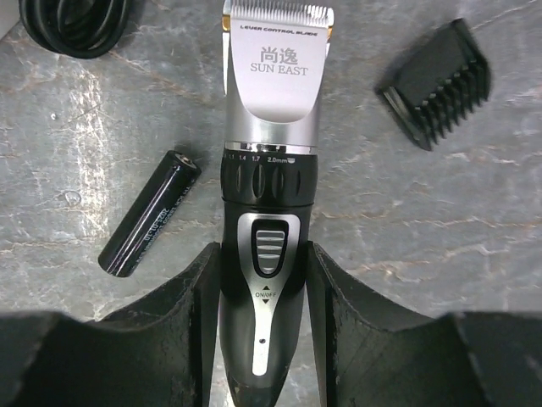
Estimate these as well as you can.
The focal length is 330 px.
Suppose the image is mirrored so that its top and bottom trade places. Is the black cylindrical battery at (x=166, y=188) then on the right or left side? left
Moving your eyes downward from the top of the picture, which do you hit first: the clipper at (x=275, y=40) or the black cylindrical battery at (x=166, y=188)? the clipper
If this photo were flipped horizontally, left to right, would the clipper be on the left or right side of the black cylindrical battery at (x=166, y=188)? left
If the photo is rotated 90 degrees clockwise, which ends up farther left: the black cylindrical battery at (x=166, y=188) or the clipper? the black cylindrical battery
